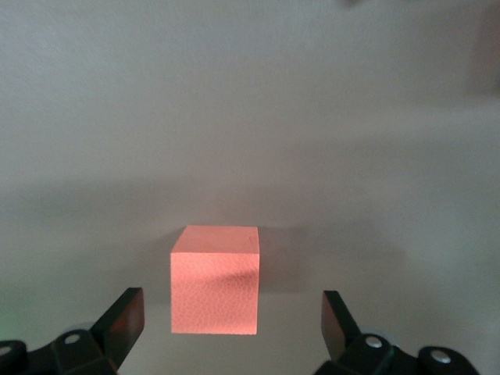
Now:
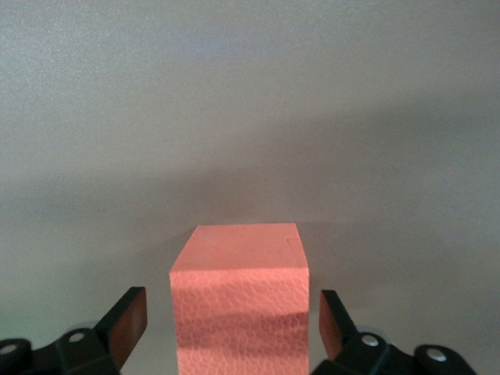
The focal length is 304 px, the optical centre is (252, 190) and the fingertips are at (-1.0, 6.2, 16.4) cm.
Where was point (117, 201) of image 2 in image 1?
[114, 204]
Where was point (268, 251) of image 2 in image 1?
[235, 244]
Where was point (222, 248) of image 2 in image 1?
[203, 241]
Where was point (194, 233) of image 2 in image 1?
[185, 230]
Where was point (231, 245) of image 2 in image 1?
[209, 239]
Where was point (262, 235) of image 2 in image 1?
[233, 234]
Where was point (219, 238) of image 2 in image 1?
[200, 235]
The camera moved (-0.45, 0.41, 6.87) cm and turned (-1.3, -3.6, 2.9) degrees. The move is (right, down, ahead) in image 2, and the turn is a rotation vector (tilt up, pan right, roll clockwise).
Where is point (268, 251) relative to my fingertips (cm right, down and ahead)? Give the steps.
Same point in image 1: (235, 244)
Lens distortion: small, but the shift is too small to rely on once the turn is undone
Depth ≈ 14.6 cm
Right of the camera = (x − centre x) × depth / focal length = (268 − 252) × 14.6 / 304 = 0.8 cm
Down from the camera = (y − centre y) × depth / focal length = (251 − 190) × 14.6 / 304 = 2.9 cm
Offset = (right, down, depth) − fingertips = (0.8, 2.9, 14.6) − (-1.0, 6.2, 16.4) = (1.8, -3.3, -1.8) cm
Would closing now pinch that exact spot? no
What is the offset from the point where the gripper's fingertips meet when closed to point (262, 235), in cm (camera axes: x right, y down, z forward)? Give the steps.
Same point in image 1: (233, 234)
Lens distortion: small
Without the rotation = (233, 234) rotated by (1.3, 3.6, -2.9) degrees = (254, 227)
Parallax in x = 254 − 262 = -8 px, too small to triangulate
Depth ≈ 16.6 cm
Right of the camera = (x − centre x) × depth / focal length = (262 − 252) × 16.6 / 304 = 0.5 cm
Down from the camera = (y − centre y) × depth / focal length = (235 − 190) × 16.6 / 304 = 2.5 cm
Offset = (right, down, depth) − fingertips = (0.5, 2.5, 16.6) − (-1.0, 6.2, 16.4) = (1.5, -3.7, 0.2) cm
Would closing now pinch that exact spot? no
